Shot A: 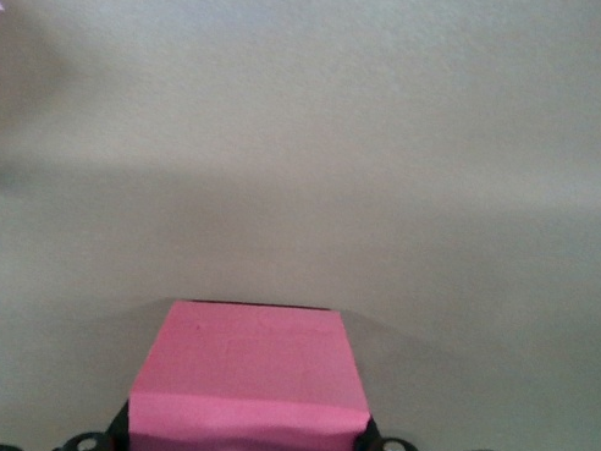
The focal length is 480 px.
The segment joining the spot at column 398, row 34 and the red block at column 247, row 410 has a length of 12 centimetres.
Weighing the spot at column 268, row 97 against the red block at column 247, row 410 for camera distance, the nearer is the red block at column 247, row 410.
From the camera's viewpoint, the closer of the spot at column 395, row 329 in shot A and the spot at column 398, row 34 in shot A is the spot at column 398, row 34 in shot A.
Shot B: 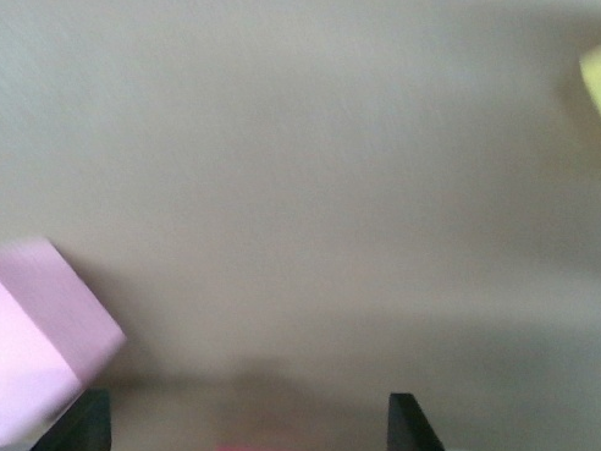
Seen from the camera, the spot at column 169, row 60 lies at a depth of 22 centimetres.
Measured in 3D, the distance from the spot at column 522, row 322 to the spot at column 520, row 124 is 10 centimetres.
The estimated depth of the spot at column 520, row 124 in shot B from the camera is 24 centimetres.
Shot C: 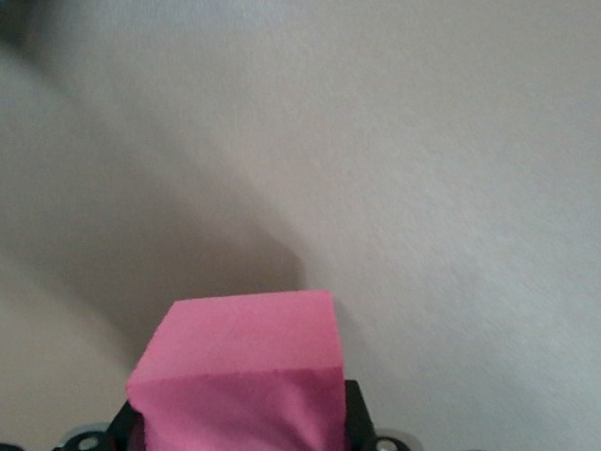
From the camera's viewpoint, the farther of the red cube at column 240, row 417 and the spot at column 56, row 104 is the spot at column 56, row 104.
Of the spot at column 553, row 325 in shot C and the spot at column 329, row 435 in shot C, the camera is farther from the spot at column 553, row 325 in shot C.
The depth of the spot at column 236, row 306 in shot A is 17 centimetres.
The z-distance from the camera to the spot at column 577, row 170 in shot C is 19 centimetres.
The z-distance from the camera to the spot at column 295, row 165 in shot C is 19 centimetres.
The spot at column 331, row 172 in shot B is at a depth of 23 centimetres.
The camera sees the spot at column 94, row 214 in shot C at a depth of 19 centimetres.
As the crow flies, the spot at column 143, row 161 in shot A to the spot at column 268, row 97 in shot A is 5 centimetres.
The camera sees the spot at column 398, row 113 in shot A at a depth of 16 centimetres.
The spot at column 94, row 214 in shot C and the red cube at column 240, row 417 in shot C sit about 11 centimetres from each other.
